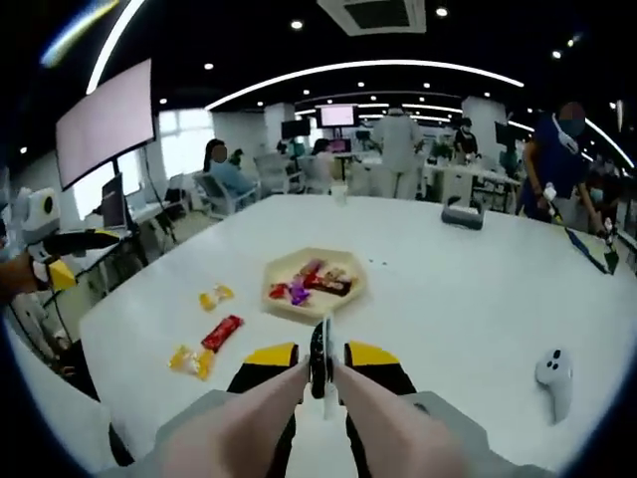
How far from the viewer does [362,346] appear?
0.10 metres

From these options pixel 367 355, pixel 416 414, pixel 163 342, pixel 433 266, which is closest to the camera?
pixel 416 414

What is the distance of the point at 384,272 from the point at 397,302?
0.08 metres

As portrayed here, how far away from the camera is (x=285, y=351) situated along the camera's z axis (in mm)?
95

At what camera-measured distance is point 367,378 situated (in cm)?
7.0

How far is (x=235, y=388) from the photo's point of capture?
62 mm

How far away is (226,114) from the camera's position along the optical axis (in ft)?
12.74

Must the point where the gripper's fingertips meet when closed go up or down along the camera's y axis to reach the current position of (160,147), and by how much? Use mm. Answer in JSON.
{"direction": "up", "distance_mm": 2077}

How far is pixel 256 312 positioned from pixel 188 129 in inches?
198.10

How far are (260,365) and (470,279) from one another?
40.7 centimetres

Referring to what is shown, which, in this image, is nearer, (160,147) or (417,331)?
(417,331)

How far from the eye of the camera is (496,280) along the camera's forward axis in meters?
0.31

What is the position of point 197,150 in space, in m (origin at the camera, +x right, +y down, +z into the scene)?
(-2.782, -2.136, 3.767)

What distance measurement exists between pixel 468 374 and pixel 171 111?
5.37m

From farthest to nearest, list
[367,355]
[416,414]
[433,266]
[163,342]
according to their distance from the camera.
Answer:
1. [433,266]
2. [163,342]
3. [367,355]
4. [416,414]

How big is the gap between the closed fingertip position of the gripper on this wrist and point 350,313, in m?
0.20

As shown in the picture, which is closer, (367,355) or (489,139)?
(367,355)

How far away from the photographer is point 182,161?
3.52 meters

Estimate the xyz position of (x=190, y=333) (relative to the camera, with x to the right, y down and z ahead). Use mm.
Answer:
(-224, 148, 287)

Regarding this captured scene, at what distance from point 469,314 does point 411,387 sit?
0.29 meters

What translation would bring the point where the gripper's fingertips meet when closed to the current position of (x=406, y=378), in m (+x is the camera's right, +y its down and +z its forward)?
(0.023, -0.002, -0.060)

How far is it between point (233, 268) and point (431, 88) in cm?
561.6

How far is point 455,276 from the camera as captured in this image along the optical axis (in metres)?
0.35

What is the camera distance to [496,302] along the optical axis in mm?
269

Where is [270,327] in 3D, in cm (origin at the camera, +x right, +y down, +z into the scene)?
(-8.0, 12.5, 30.2)

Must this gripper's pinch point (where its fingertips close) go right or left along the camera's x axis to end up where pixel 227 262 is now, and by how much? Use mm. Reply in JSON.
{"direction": "left", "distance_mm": 242}
